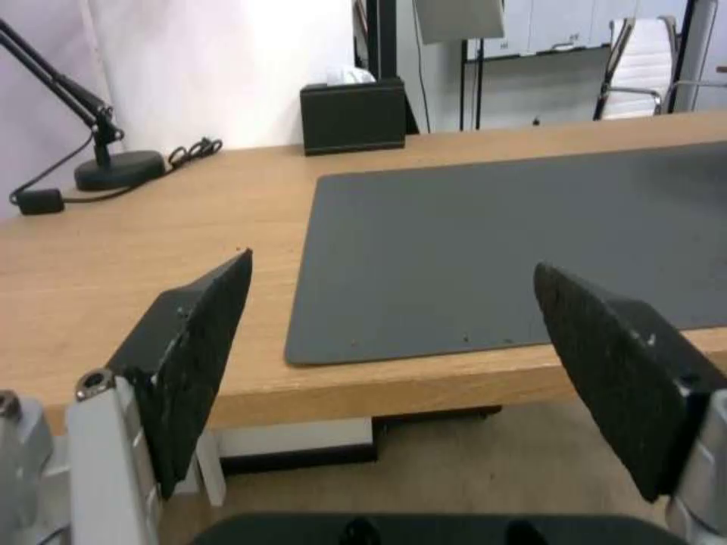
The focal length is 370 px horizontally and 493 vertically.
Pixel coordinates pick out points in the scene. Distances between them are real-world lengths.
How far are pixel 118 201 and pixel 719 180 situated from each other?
0.85m

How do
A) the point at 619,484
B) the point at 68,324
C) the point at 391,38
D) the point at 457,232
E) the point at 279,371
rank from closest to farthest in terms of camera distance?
1. the point at 279,371
2. the point at 68,324
3. the point at 457,232
4. the point at 391,38
5. the point at 619,484

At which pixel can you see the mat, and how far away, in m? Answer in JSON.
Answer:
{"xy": [492, 228], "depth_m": 0.399}

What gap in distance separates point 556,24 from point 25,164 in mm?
3039

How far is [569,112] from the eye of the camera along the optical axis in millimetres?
2976

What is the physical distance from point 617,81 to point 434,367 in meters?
2.67

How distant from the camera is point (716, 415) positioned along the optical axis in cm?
6.8

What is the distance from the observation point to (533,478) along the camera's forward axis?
3.608ft

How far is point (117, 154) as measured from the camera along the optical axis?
0.71 m

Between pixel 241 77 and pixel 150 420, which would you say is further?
pixel 241 77

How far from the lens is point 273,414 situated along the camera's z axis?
9.89 inches

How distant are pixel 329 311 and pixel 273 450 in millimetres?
1020

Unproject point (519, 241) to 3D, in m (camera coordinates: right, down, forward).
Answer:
(0.158, -0.025, 0.369)

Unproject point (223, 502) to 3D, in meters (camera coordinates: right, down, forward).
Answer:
(-0.433, 0.533, 1.131)

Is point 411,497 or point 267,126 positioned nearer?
point 267,126

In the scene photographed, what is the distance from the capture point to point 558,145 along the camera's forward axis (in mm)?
663

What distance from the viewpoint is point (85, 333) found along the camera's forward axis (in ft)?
0.98

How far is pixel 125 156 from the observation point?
0.70 meters
